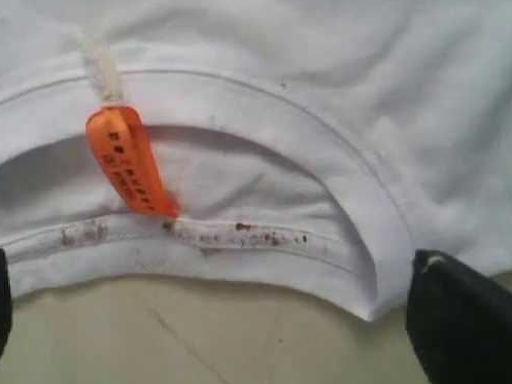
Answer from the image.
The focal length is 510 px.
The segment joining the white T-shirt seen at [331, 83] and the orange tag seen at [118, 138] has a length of 0.07 metres.
